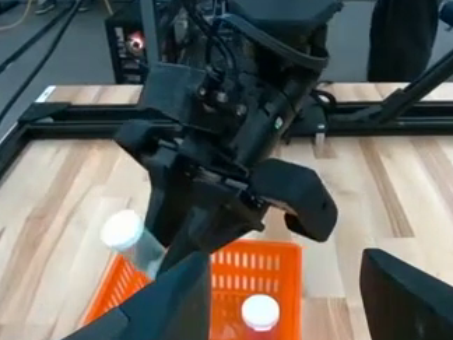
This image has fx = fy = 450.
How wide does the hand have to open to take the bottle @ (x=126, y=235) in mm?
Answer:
22mm
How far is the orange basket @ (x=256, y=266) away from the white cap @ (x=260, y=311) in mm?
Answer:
79mm
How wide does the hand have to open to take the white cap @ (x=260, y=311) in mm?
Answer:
26mm
